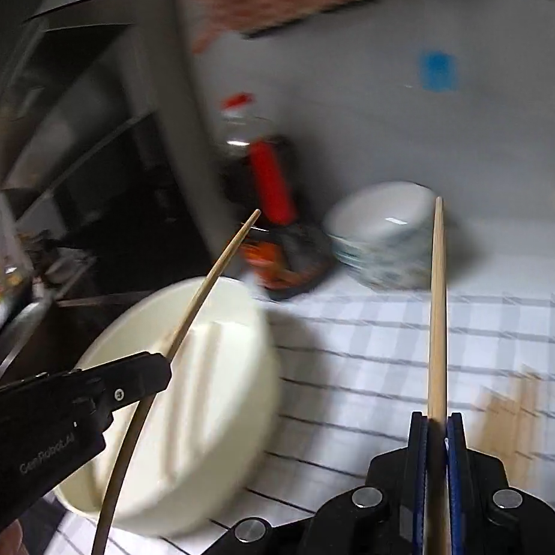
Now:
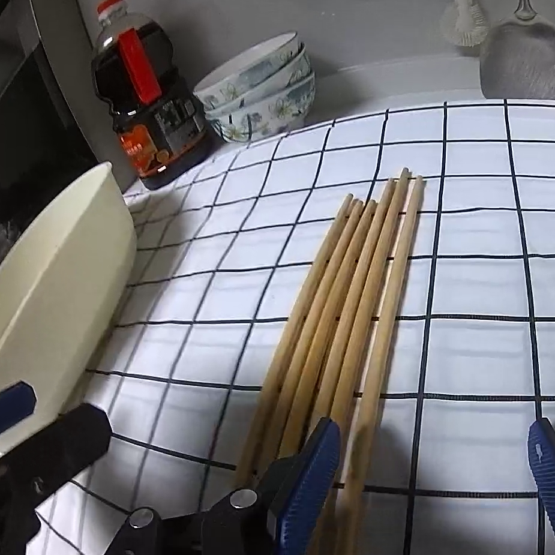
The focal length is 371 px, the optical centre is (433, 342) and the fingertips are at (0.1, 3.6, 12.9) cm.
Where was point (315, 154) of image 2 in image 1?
[449, 330]
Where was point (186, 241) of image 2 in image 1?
[329, 386]
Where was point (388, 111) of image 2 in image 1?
[509, 297]
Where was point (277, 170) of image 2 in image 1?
[414, 337]
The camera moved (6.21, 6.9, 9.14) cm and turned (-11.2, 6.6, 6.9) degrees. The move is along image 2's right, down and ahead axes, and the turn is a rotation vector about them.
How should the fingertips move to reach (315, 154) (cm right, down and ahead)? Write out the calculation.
Match in image 1: (449, 330)
Lens distortion: too large to triangulate
Estimated depth ≈ 25.5 cm
Right of the camera ≈ -9.4 cm
Down from the camera ≈ -14.8 cm
Offset = (right, down, depth) − fingertips = (-9.4, -14.8, 25.5) − (0.1, 3.6, 12.9) = (-9.5, -18.4, 12.6) cm
Between the fingers? no
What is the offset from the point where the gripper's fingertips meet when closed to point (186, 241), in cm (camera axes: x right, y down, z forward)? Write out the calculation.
Match in image 1: (329, 386)
Lens distortion: too large to triangulate
Estimated depth ≈ 23.7 cm
Right of the camera ≈ -19.6 cm
Down from the camera ≈ -8.0 cm
Offset = (right, down, depth) − fingertips = (-19.6, -8.0, 23.7) − (0.1, 3.6, 12.9) = (-19.7, -11.6, 10.8) cm
Between the fingers? no
